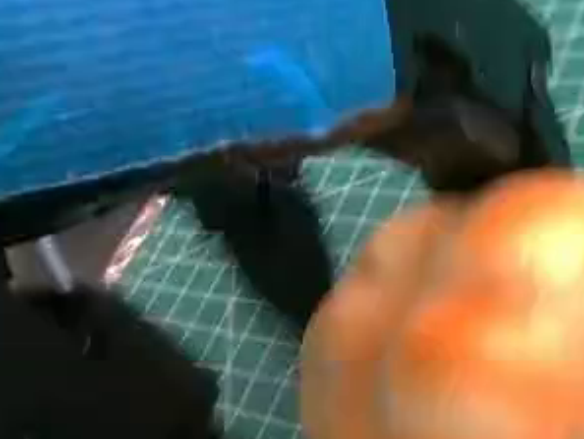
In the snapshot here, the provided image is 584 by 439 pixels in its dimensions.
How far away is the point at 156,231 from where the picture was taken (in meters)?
0.251

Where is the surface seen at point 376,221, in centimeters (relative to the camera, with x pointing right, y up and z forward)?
(2.3, -0.1, 20.5)

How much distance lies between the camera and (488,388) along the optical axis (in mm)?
94

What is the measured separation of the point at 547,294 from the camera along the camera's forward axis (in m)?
0.098

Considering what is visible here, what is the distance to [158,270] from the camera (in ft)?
0.778

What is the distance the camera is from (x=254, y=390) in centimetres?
19.0

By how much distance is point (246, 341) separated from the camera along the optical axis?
0.659 feet

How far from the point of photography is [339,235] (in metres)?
0.209

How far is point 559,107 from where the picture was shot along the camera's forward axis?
0.195m

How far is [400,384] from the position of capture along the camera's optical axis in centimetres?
10.2
